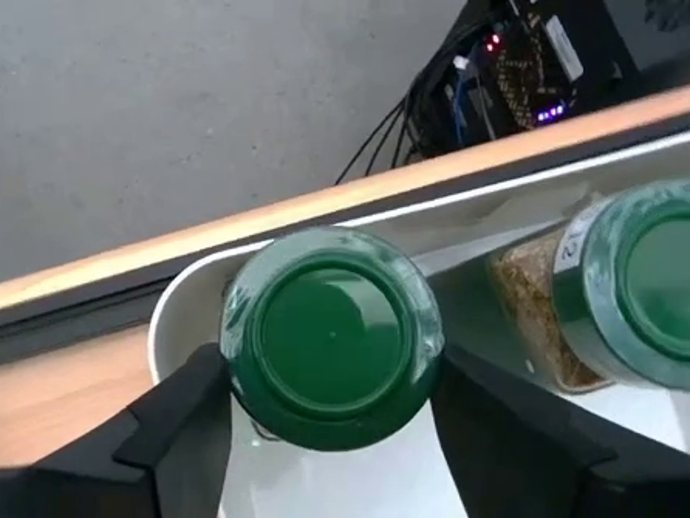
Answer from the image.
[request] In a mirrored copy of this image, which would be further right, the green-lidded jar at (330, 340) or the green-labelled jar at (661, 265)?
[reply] The green-lidded jar.
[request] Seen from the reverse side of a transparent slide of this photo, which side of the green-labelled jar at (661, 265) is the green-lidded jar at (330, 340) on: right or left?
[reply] Right.
